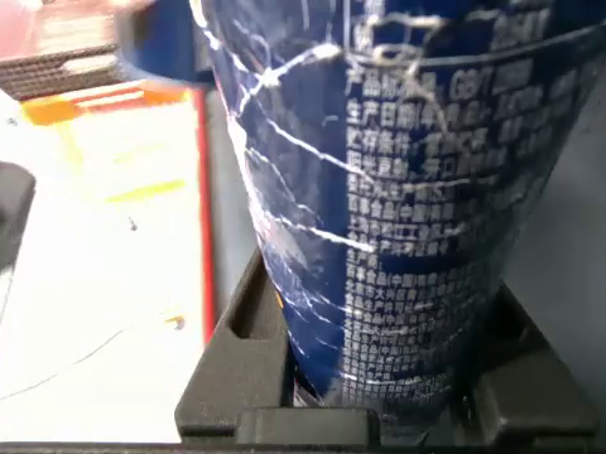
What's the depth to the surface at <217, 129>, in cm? 38.4 centimeters
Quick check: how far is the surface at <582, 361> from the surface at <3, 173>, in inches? 22.0 inches
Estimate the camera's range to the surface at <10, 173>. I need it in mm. 487 millimeters
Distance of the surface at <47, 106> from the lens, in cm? 70.0 centimeters
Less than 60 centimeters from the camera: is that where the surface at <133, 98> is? nope
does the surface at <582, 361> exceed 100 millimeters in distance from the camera yep
